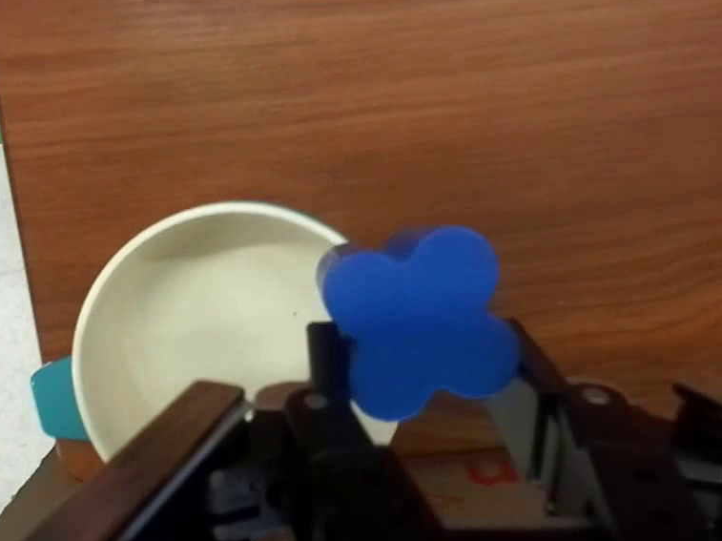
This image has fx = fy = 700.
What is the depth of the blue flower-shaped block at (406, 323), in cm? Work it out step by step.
Real size ≈ 3.3 cm
Edges: (350, 339), (489, 300)
Apparent size = √((489 - 350)² + (339 - 300)²) = 144 px
Distance = focal length · real size / apparent size = 700 · 3.3 / 144 = 16.0 cm
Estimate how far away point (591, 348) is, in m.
0.328
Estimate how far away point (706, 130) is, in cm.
30.4
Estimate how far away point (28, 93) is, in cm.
30.7
